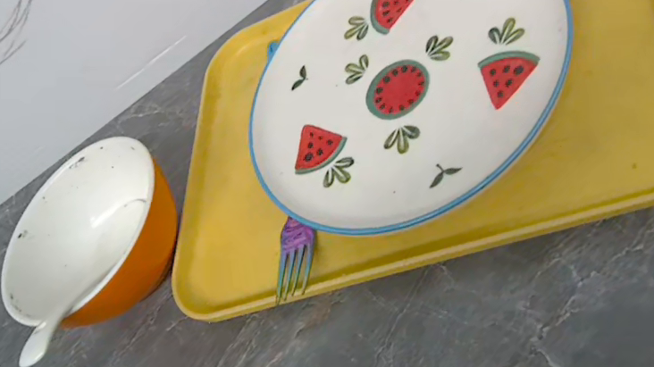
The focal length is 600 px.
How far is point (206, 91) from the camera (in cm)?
44.8
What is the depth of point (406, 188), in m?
0.32
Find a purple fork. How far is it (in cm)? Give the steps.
Pixel: (295, 256)
Edge pixels: (291, 296), (300, 222)
Apparent size = √((300 - 291)² + (296 - 222)²) = 75 px
Real size ≈ 4.3 cm
Depth = focal length × real size / apparent size = 600 × 4.3 / 75 = 34.4 cm
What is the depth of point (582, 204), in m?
0.28
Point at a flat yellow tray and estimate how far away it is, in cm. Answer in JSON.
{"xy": [639, 95], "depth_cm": 29.8}
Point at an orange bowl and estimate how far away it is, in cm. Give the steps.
Pixel: (91, 234)
Edge pixels: (0, 291), (171, 191)
Apparent size = √((171 - 0)² + (291 - 191)²) = 198 px
Real size ≈ 12.2 cm
Depth = focal length × real size / apparent size = 600 × 12.2 / 198 = 37.0 cm
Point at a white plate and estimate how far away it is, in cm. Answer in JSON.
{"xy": [411, 79], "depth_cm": 36.2}
